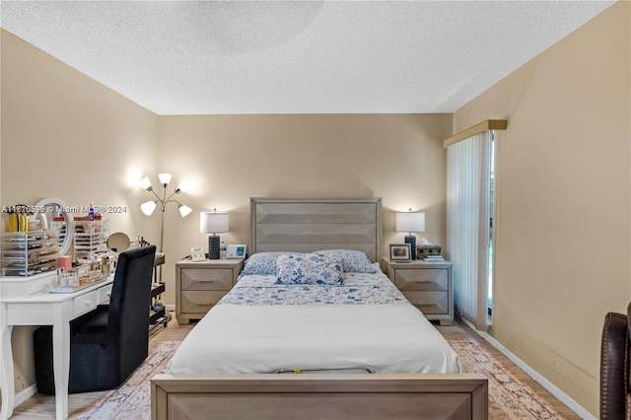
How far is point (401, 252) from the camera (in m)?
3.91
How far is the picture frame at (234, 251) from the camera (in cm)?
405.5
